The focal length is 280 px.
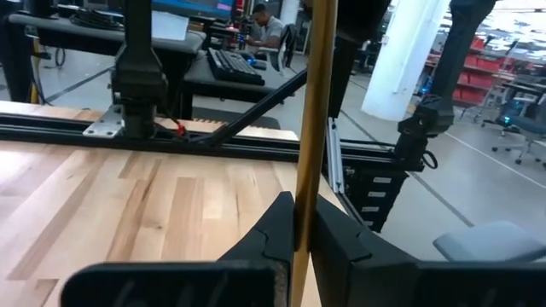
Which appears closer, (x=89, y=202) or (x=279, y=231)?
(x=279, y=231)

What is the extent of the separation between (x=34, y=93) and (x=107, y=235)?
2.808 ft

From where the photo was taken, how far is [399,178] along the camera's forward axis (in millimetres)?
656

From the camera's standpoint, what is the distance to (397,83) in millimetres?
3748

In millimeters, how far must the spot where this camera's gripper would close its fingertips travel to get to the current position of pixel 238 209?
323

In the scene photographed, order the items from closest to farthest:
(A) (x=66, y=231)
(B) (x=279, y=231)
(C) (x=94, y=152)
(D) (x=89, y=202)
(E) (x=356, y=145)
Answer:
(B) (x=279, y=231) < (A) (x=66, y=231) < (D) (x=89, y=202) < (C) (x=94, y=152) < (E) (x=356, y=145)

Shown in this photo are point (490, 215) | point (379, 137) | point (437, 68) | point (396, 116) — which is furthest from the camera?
point (396, 116)

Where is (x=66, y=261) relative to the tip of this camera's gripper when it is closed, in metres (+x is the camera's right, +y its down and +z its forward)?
(-0.227, 0.090, 0.174)

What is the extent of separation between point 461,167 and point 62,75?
4.831m

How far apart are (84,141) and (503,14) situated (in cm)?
607.7

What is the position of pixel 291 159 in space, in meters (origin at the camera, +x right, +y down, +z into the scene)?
(0.034, 0.007, 0.598)

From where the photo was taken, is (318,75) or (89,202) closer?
(318,75)

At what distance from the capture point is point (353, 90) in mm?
5152

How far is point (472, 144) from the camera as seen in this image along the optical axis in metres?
4.128

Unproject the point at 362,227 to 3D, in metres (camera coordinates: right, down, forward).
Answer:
(0.024, 0.019, 0.075)

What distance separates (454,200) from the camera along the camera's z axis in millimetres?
2417

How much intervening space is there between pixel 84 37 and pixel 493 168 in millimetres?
4181

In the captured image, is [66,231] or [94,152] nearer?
[66,231]

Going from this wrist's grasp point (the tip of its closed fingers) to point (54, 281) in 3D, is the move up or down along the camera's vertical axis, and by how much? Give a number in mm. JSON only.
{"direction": "down", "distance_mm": 101}

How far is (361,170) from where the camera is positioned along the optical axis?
0.635 m

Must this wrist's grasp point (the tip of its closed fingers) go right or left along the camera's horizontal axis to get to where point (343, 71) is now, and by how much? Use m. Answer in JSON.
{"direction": "right", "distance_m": 0.117}

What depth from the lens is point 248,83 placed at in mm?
925

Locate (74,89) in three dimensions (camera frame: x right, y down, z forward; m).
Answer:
(-2.178, -0.716, 2.966)

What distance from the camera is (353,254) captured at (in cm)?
6.1

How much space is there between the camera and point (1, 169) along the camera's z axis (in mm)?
392

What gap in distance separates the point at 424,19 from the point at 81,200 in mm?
4032

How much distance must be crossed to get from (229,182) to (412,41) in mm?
3810
